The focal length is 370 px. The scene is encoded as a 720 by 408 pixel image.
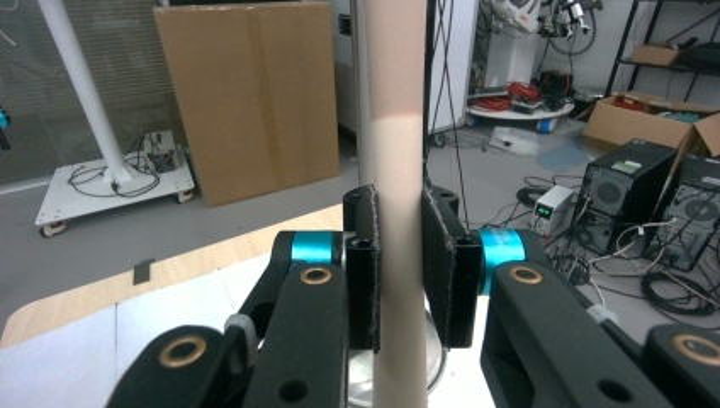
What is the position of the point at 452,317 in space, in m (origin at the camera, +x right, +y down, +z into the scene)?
(0.020, 0.024, 0.078)

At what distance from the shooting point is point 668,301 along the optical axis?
1.24 metres

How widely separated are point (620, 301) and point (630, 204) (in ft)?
1.21

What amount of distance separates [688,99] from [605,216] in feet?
5.85

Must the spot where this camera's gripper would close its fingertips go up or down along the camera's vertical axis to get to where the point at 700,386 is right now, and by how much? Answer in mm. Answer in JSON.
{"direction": "down", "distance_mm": 17}

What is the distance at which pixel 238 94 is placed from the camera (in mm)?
1673

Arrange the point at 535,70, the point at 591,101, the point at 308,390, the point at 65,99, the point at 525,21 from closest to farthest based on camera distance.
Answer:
the point at 308,390 < the point at 65,99 < the point at 525,21 < the point at 591,101 < the point at 535,70

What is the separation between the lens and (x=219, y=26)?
151.4 cm

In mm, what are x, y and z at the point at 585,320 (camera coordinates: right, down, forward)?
(35, 18, 57)

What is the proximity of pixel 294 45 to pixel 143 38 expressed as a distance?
94.0cm

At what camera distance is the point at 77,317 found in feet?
1.48

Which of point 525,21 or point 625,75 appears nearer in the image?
point 525,21

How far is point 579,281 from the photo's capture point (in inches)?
52.51

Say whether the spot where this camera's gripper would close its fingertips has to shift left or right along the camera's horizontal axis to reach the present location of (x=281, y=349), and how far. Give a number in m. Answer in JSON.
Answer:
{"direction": "left", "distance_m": 0.020}

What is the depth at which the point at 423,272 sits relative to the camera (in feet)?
0.33

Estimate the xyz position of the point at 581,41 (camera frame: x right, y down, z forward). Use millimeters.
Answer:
(1690, -1231, 2788)

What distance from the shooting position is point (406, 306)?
0.10 metres

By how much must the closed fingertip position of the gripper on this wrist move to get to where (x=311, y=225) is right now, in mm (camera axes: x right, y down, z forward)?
(-86, 29, 486)

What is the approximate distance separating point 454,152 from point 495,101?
0.66 m

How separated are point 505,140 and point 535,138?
9.87 inches

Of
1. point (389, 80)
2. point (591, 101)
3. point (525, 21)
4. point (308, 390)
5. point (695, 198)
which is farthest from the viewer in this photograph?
point (591, 101)

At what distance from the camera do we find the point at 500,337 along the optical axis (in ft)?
0.23

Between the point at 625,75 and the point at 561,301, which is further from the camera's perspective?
the point at 625,75

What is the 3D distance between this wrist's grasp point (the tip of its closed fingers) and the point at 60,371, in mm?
438

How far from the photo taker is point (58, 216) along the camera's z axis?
165.7 cm

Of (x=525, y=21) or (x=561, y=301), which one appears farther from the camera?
(x=525, y=21)

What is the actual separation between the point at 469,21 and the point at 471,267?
96.93 inches
